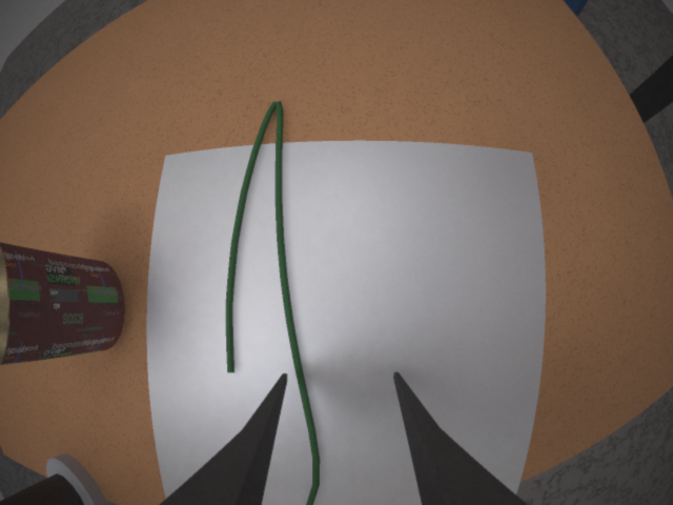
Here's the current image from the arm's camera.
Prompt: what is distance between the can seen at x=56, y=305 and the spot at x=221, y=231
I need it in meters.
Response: I'd say 0.120 m.

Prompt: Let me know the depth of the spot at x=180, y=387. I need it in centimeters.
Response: 18.1 cm or so.

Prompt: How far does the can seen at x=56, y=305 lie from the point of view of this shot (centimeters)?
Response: The depth is 12.5 cm.

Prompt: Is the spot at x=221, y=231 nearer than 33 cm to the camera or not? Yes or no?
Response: Yes

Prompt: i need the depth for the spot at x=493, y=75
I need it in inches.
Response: Looks like 7.5 in.

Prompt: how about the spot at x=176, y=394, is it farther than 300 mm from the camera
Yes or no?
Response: No

